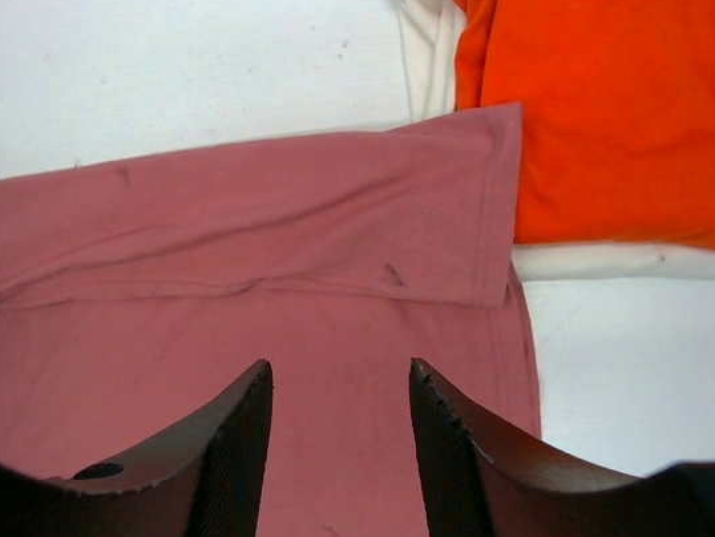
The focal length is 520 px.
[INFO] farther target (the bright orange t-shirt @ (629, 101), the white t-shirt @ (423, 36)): The white t-shirt.
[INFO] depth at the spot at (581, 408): 0.349 metres.
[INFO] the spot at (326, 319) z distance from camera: 0.368 metres.
